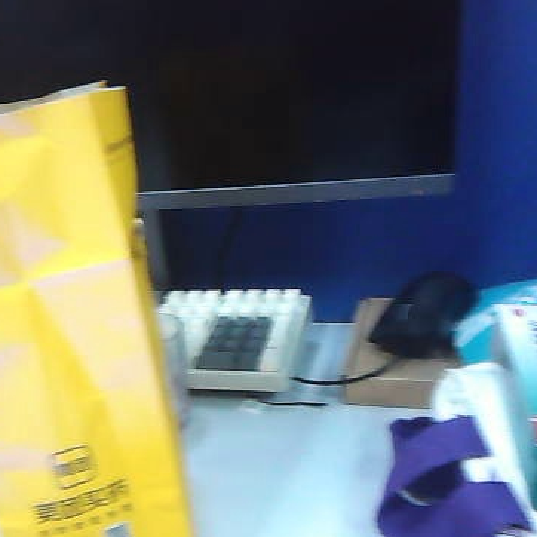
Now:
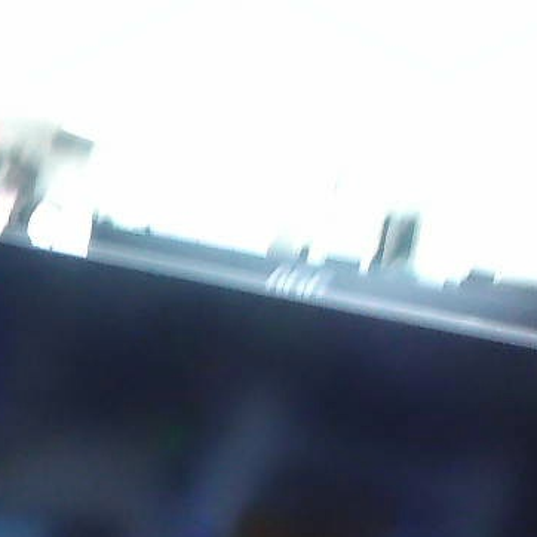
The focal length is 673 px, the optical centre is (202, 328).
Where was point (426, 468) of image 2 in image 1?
out of view
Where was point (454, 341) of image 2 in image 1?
out of view
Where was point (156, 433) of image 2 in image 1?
out of view
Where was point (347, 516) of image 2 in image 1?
out of view
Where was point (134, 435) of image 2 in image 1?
out of view
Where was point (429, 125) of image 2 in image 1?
out of view
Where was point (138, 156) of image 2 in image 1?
out of view
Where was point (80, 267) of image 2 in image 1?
out of view
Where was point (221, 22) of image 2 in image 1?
out of view
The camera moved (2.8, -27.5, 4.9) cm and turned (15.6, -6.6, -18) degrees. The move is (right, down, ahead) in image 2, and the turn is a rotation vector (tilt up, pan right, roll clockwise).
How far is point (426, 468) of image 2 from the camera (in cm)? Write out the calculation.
Same point in image 1: out of view, so can't triangulate
Estimated depth ≈ 45.1 cm
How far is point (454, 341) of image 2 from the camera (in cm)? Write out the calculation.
Same point in image 1: out of view, so can't triangulate
Estimated depth ≈ 43.6 cm
